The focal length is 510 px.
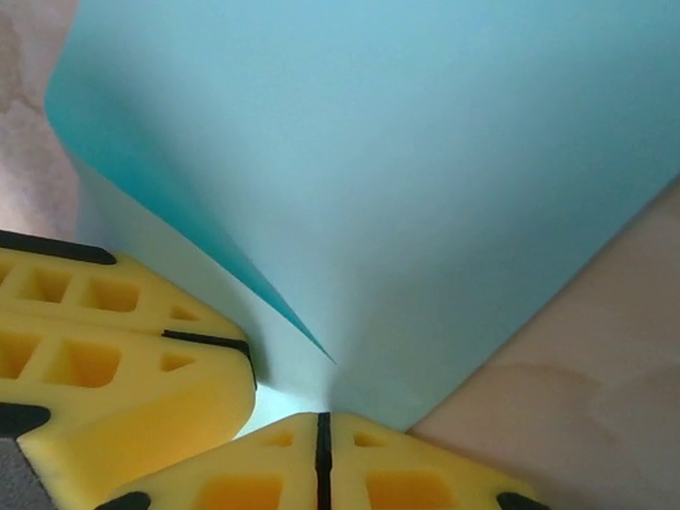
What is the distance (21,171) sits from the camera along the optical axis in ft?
0.495

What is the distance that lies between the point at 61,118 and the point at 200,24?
0.059 metres

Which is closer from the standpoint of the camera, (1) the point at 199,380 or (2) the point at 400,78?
(2) the point at 400,78

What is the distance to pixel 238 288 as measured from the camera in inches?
3.82

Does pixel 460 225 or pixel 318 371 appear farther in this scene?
pixel 318 371

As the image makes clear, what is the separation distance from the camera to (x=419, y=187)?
0.214ft

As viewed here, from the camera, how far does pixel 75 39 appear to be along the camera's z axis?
0.104m

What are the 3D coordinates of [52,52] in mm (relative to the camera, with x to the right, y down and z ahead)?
(-66, -47, 114)

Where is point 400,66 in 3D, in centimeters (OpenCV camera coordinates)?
(0.7, -2.3, 6.1)

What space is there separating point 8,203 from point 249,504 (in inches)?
5.83

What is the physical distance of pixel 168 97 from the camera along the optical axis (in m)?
0.091

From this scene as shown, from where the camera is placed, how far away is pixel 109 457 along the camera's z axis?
2.95 inches

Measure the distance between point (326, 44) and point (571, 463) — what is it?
63mm

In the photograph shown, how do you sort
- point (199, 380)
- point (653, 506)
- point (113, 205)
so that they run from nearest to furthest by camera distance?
1. point (653, 506)
2. point (199, 380)
3. point (113, 205)

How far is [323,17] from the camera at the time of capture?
6.5 cm

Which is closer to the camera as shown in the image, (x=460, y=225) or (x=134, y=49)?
(x=460, y=225)

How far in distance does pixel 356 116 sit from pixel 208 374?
1.99 inches

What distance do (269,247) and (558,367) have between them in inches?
1.92

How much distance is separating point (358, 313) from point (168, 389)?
33 millimetres

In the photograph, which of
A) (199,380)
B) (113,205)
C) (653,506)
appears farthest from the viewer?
(113,205)

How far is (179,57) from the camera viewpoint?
8.6 centimetres

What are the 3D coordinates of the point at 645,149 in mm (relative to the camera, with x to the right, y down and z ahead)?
(29, -10, 49)

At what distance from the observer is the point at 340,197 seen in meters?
0.074
